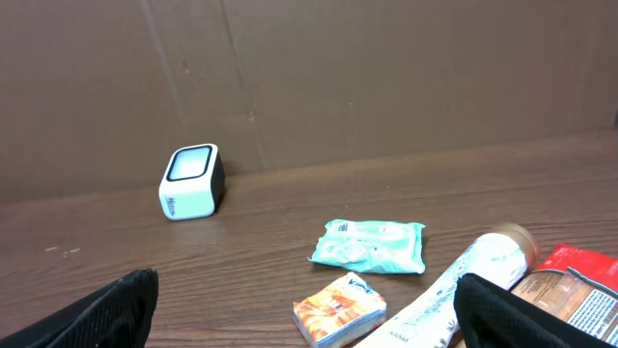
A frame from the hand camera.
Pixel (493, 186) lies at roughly 46.2 centimeters from the camera.
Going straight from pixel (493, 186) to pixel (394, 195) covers 14.4 centimeters.
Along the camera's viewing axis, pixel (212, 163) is 54.5 centimeters out.
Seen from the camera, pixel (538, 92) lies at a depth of 56.5 centimeters.
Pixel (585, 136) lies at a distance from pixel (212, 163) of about 66.5 centimeters.
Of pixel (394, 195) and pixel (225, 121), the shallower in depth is pixel (394, 195).
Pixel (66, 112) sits 65.6 centimeters from the camera.
